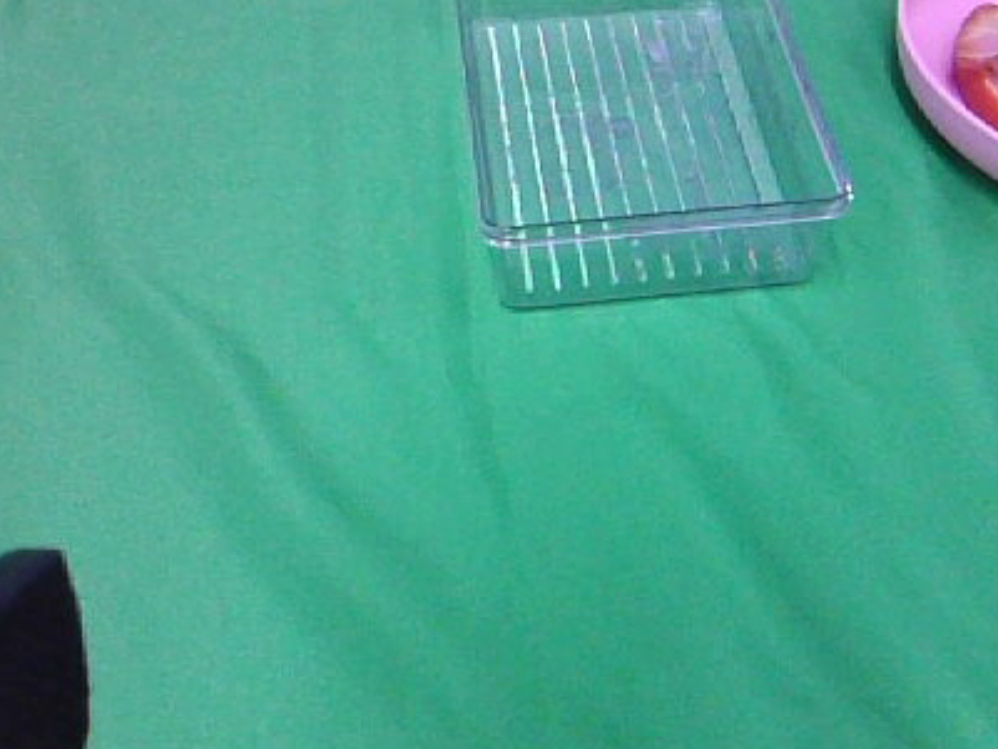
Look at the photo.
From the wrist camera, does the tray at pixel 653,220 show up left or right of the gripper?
right
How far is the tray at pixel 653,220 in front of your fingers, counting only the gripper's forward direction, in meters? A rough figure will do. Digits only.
0.31
